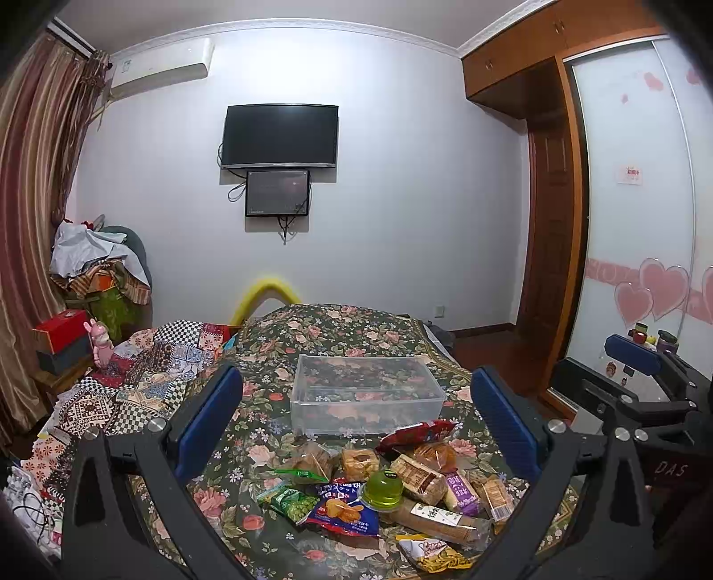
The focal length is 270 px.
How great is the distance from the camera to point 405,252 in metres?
1.91

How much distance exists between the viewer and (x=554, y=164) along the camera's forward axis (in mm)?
1639

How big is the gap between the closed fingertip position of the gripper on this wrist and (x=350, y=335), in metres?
0.77

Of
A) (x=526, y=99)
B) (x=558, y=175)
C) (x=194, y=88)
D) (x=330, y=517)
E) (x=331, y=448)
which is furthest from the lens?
(x=558, y=175)

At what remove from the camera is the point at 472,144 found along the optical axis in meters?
1.83

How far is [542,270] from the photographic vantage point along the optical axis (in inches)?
75.18

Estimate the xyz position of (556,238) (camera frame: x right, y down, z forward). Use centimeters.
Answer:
(158.1, -39.7, 173.0)

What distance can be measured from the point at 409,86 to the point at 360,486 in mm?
2206

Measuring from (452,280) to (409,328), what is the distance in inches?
50.19

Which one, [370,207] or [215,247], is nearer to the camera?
[215,247]

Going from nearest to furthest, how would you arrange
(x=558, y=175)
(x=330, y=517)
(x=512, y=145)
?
1. (x=330, y=517)
2. (x=558, y=175)
3. (x=512, y=145)

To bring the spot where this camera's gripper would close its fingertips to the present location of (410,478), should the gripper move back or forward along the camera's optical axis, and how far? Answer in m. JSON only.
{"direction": "forward", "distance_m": 0.143}

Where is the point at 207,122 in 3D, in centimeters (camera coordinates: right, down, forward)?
(-97.5, -108.1, 134.9)

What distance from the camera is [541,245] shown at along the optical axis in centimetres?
190.0

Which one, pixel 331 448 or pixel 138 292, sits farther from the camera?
pixel 138 292

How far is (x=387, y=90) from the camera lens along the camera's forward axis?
5.153ft

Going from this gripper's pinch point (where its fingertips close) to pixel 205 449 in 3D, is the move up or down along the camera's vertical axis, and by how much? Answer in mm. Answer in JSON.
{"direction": "down", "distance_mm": 22}

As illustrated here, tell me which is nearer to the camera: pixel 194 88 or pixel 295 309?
pixel 295 309

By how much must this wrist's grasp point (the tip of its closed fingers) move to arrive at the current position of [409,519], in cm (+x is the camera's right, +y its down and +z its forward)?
(6.1, 23.7, 10.2)

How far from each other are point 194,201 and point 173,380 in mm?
1217

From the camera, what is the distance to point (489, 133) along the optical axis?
1838 mm

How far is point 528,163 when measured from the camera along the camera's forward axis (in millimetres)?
1924

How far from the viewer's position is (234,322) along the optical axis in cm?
169.1

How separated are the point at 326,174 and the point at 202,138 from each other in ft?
2.88

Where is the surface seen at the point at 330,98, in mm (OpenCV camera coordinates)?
(-177, -1259, 1507)

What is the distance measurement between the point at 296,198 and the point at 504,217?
1706mm

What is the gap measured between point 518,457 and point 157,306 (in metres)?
2.06
